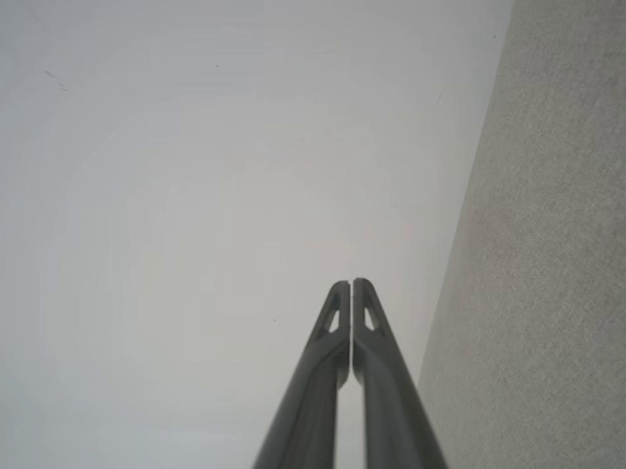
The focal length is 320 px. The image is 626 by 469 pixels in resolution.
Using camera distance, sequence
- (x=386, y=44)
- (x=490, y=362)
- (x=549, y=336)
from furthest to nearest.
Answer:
(x=386, y=44)
(x=490, y=362)
(x=549, y=336)

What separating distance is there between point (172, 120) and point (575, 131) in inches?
19.41

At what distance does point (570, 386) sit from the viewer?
0.179 metres

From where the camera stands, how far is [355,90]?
0.462 metres

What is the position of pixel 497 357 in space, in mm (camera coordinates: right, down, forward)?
(166, 111, 273)

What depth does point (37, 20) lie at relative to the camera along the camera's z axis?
0.452 meters

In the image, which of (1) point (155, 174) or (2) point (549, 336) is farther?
(1) point (155, 174)

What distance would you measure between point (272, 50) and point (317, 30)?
67mm

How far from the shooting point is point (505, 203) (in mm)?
269

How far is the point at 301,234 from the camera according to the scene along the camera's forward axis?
0.552 metres

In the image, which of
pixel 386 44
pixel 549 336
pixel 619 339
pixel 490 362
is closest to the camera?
pixel 619 339

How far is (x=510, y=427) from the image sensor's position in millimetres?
249

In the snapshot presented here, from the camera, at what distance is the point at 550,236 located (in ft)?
0.667

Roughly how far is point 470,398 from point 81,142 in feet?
2.081

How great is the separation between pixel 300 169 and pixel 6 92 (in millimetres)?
440

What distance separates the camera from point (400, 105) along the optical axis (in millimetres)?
465

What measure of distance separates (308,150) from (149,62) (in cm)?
25.0

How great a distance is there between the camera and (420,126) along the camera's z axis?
473 millimetres

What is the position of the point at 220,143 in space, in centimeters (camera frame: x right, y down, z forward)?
(-13.8, -13.7, 50.1)

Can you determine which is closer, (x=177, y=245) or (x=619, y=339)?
(x=619, y=339)

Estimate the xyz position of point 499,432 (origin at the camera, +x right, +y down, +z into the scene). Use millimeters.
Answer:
(165, 176, 268)

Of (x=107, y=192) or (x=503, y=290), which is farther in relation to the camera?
(x=107, y=192)

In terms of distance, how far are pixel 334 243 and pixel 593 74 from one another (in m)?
0.421
